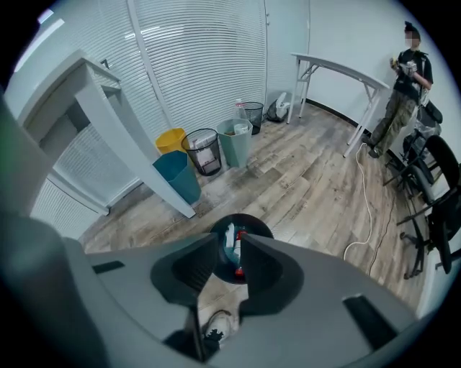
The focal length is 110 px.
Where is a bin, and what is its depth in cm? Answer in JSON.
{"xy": [235, 146], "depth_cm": 61.1}
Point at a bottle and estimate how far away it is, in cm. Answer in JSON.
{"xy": [239, 111], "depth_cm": 58.3}
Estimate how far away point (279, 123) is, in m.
1.095
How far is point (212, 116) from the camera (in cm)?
86.0
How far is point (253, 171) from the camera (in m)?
0.744
